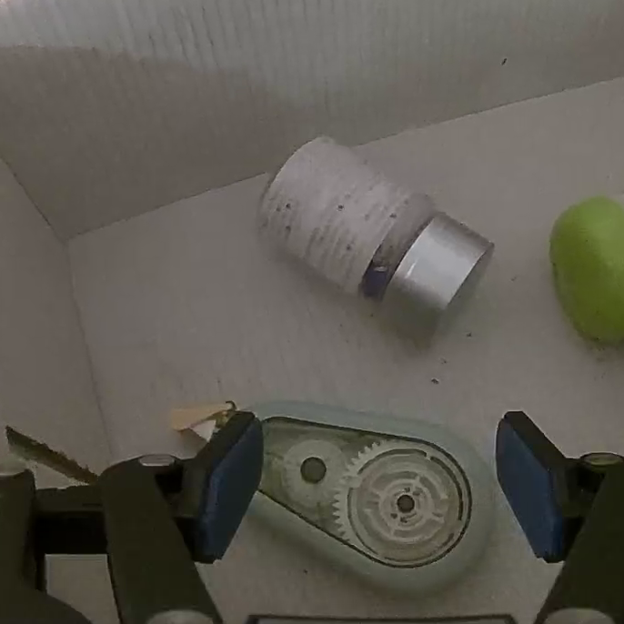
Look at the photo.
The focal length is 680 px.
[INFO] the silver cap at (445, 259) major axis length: 3.7 cm
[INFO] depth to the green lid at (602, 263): 19.9 cm
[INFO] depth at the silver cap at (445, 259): 19.9 cm
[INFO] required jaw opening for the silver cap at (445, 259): 2.2 cm
